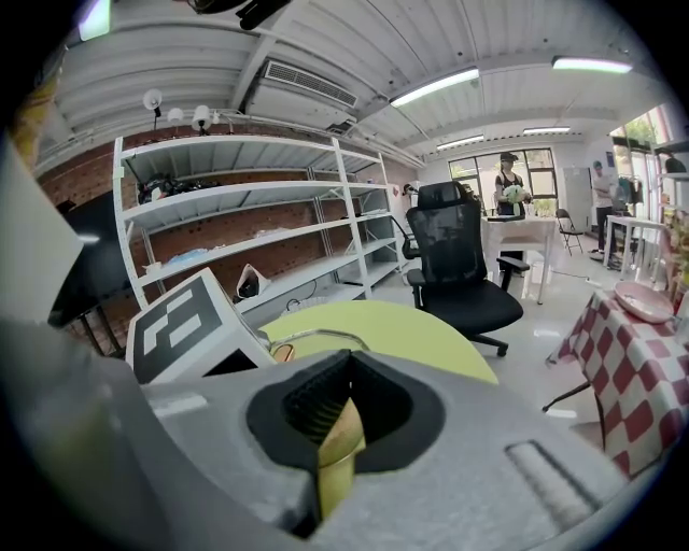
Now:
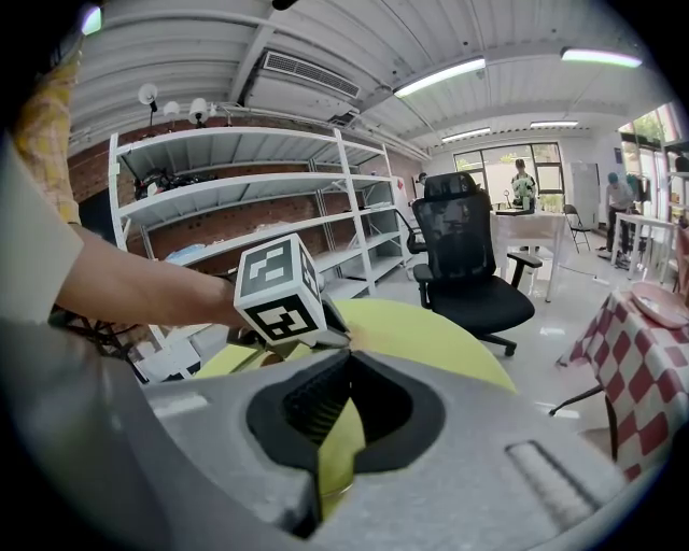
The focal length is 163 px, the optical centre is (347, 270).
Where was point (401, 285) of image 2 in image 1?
[396, 290]
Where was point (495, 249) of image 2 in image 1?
[486, 254]
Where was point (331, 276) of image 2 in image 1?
[328, 281]
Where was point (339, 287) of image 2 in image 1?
[337, 292]
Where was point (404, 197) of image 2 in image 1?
[399, 204]
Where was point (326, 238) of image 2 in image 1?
[324, 244]
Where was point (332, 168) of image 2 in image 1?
[329, 175]
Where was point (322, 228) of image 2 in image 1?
[320, 234]
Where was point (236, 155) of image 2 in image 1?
[237, 162]
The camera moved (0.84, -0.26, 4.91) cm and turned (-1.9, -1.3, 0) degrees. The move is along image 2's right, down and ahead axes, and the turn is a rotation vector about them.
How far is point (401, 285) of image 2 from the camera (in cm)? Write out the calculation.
Same point in image 1: (396, 290)
Lens distortion: small
Corrected for the turn = (396, 290) rotated by (1.9, 1.3, 0) degrees = (400, 285)
Disparity in x = 400 - 401 = -1 px, too small to triangulate
Depth by eye ~ 211.4 cm
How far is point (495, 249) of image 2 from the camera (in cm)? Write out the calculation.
Same point in image 1: (486, 254)
Lens distortion: too large to triangulate
Depth by eye ~ 111.1 cm
